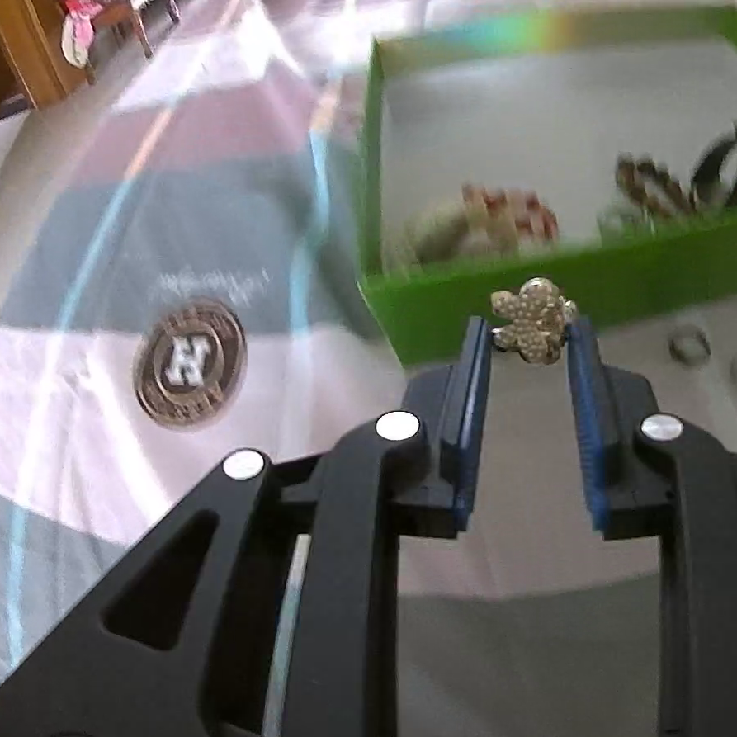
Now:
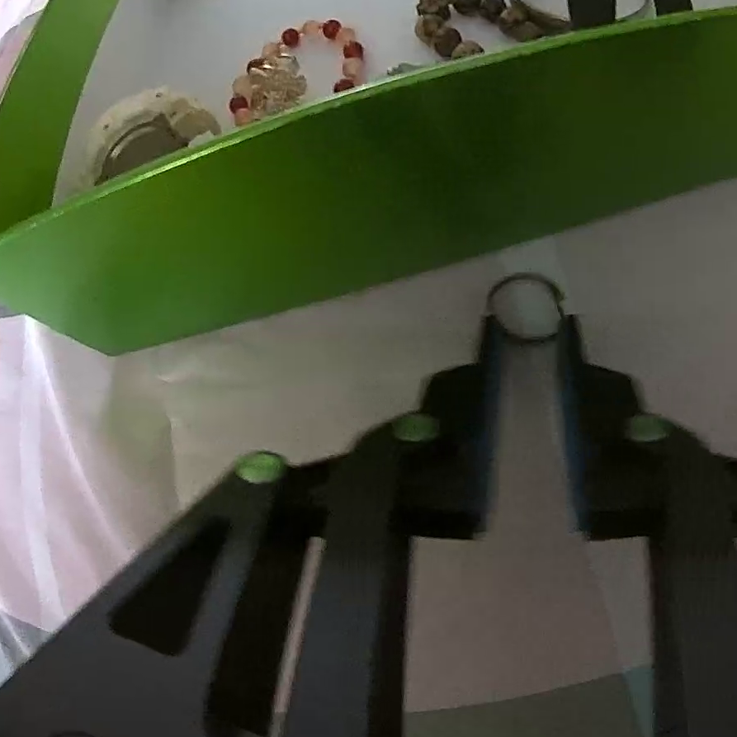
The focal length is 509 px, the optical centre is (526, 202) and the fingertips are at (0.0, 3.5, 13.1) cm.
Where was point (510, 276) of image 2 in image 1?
[679, 327]
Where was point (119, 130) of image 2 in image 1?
[448, 227]
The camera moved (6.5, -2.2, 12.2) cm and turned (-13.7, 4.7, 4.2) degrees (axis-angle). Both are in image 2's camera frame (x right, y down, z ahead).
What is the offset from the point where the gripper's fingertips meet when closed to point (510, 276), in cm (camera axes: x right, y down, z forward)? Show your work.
Match in image 1: (679, 327)
Lens distortion: too large to triangulate
Estimated depth ~ 14.0 cm
Right of the camera = (x - centre x) * depth / focal length = (510 - 526) * 14.0 / 509 = -0.4 cm
Down from the camera = (y - centre y) * depth / focal length = (276 - 202) * 14.0 / 509 = 2.0 cm
Offset = (right, down, depth) - fingertips = (-0.4, 2.0, 14.0) - (0.0, 3.5, 13.1) = (-0.4, -1.5, 0.9) cm
Would closing now pinch that exact spot? maybe
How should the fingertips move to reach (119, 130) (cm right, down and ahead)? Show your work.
Match in image 1: (448, 227)
Lens distortion: too large to triangulate
Estimated depth ~ 12.0 cm
Right of the camera ~ -12.8 cm
Down from the camera ~ -2.2 cm
Offset = (right, down, depth) - fingertips = (-12.8, -2.2, 12.0) - (0.0, 3.5, 13.1) = (-12.8, -5.7, -1.1) cm
Would closing now pinch that exact spot? no
